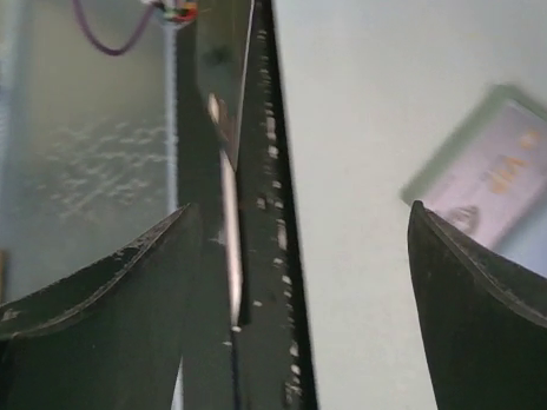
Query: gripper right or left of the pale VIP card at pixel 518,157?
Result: left
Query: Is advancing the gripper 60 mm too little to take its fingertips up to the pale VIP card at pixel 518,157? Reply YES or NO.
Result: YES
